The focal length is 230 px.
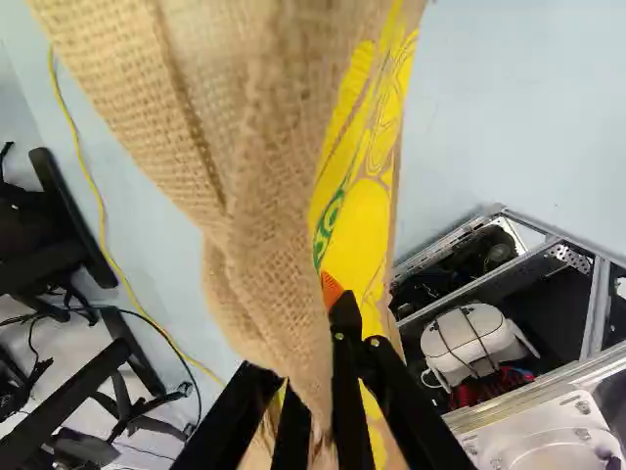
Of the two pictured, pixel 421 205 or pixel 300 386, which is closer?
pixel 300 386

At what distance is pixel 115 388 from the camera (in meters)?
1.156

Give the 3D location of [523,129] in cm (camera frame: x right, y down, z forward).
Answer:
(55.9, -32.2, 64.4)

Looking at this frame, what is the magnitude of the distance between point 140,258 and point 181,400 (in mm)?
897

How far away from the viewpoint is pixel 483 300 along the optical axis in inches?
19.83

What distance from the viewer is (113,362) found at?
1.033 m

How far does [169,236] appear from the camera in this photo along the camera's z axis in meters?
0.904

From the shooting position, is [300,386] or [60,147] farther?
[60,147]

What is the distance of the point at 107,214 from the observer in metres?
0.898

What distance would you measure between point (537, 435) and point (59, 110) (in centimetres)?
146.6

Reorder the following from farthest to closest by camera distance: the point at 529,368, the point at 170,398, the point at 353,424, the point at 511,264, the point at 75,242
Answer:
the point at 170,398 > the point at 75,242 > the point at 511,264 > the point at 529,368 > the point at 353,424

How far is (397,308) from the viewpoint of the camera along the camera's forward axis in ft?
2.444

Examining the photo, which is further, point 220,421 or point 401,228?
point 401,228

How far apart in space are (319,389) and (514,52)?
87.8cm

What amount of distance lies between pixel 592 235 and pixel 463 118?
58.1 cm

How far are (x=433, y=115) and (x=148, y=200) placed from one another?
994mm

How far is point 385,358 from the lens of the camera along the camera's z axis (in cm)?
11.5

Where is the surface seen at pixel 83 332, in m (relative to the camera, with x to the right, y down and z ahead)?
(-1.233, 0.449, 1.172)

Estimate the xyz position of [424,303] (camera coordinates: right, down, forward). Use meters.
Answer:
(0.313, 0.180, 0.726)

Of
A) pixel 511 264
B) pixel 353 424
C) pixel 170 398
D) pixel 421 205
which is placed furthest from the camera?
pixel 170 398

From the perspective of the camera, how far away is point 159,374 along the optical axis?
1240 mm

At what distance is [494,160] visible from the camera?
683 mm

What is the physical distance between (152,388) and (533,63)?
202.3cm
